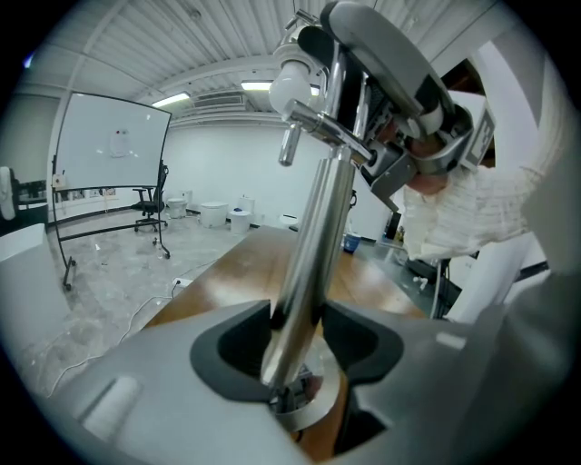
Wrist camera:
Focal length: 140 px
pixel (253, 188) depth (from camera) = 2.70 meters
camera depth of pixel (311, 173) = 2.59 meters
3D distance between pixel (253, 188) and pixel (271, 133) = 1.20 meters
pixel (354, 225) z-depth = 2.81 meters
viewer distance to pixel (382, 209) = 2.72 meters
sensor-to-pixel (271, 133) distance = 2.44 meters
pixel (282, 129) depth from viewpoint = 2.41 meters
